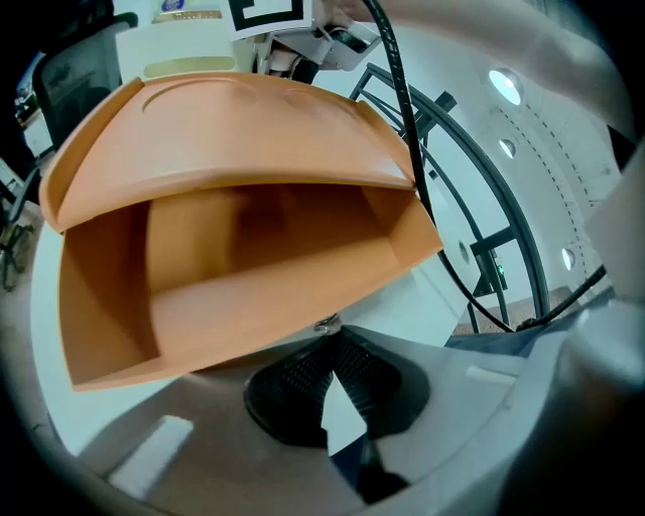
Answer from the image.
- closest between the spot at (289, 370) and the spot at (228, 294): The spot at (289, 370).
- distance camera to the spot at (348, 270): 14.5 cm.
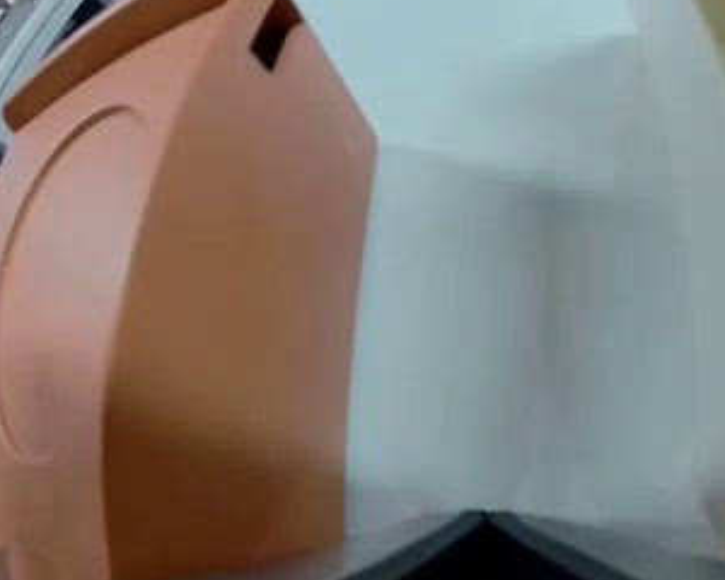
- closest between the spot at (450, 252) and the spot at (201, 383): The spot at (201, 383).
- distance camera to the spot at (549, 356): 9.8 cm.
